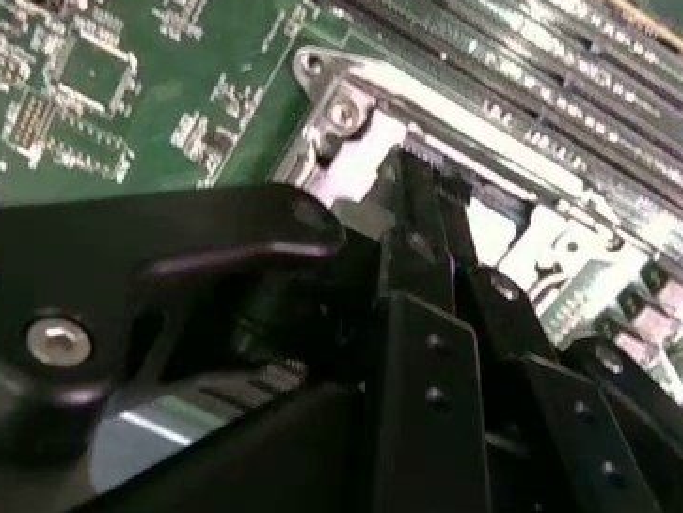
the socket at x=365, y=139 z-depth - 0.182 metres
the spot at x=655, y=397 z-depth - 0.114 metres
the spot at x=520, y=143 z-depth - 0.186 metres
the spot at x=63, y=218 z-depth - 0.087 metres
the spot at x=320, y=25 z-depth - 0.176 metres
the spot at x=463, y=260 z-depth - 0.135 metres
